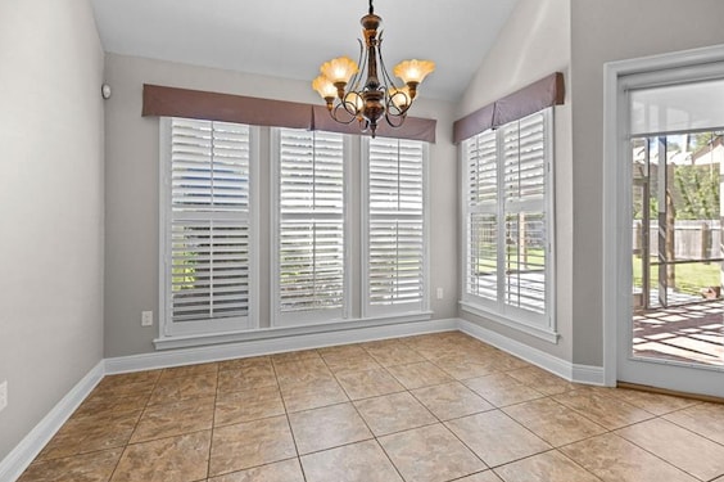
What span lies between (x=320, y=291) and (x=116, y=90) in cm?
253

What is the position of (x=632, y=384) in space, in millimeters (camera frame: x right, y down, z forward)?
(2044, 1083, 2786)

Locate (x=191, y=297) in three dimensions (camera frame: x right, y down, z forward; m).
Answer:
(-1.52, 0.50, 3.34)

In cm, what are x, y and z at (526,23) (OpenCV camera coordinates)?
(149, -196, 324)

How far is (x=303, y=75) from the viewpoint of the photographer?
3626 mm

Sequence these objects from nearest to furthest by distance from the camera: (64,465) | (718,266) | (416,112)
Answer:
(64,465) → (718,266) → (416,112)

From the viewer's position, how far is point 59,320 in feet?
7.75

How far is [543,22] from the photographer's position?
3062mm

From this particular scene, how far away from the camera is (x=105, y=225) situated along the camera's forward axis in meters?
3.11

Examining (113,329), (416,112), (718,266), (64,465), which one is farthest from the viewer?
(416,112)

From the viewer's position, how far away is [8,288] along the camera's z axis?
6.06 ft

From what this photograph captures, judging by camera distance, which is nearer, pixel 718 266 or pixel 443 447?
pixel 443 447

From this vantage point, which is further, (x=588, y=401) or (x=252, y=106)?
(x=252, y=106)

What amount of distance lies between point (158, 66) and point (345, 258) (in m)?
2.46

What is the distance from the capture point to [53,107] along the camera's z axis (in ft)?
7.40

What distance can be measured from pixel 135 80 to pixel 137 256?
152 centimetres

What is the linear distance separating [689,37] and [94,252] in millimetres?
4628

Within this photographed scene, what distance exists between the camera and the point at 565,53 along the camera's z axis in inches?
113

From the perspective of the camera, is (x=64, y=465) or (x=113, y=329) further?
(x=113, y=329)

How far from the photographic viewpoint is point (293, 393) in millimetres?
2786

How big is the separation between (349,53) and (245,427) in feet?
10.6

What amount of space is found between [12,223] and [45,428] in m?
1.22

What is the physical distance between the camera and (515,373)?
311 centimetres
